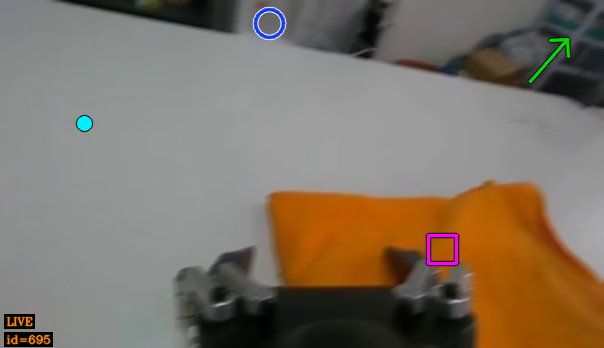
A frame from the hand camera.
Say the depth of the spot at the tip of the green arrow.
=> ~2.248 m
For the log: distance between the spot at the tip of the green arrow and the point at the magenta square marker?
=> ~2.737 m
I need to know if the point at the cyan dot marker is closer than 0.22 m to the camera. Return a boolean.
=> false
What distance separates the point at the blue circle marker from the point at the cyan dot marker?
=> ~1.313 m
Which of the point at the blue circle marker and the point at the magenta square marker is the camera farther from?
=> the point at the blue circle marker
